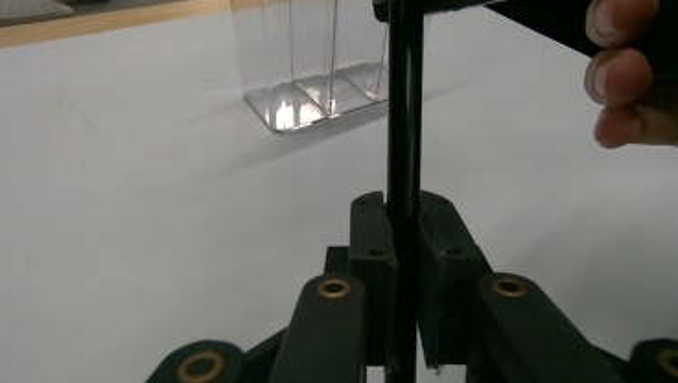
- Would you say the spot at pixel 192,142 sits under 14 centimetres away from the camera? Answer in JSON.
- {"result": false}
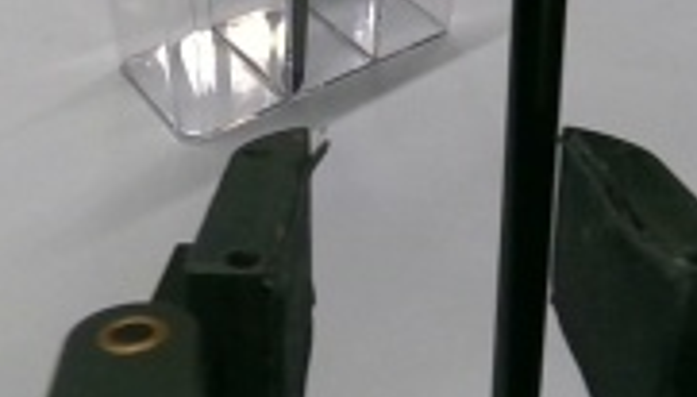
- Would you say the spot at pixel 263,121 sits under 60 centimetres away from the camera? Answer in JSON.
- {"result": true}
